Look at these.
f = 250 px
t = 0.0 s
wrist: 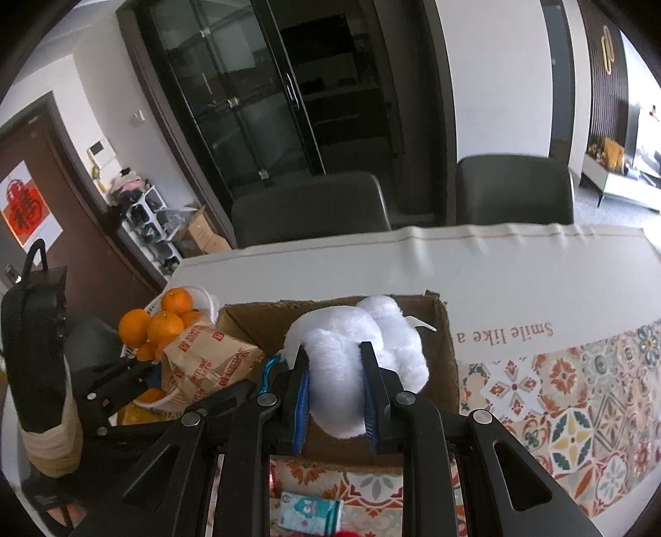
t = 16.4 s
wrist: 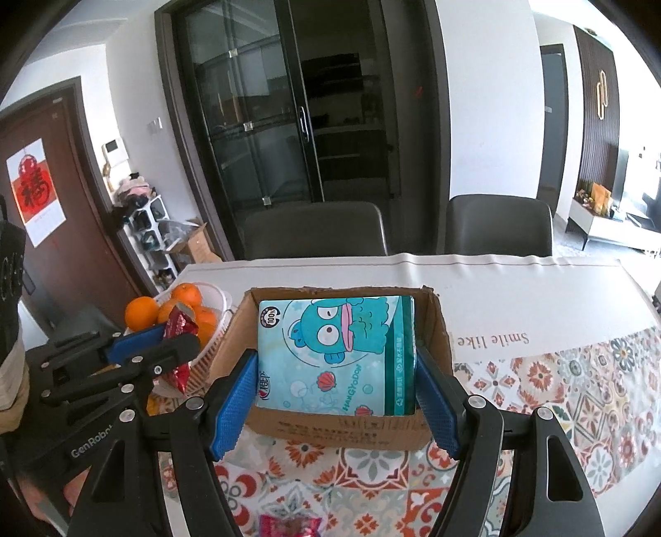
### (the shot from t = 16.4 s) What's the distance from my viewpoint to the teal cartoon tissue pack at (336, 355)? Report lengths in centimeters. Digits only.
10.2

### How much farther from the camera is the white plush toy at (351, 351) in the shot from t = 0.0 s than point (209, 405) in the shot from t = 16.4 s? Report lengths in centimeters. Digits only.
3.9

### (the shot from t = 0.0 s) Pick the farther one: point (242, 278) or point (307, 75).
point (307, 75)

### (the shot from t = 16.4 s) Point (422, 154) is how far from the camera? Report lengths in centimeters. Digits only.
129.8

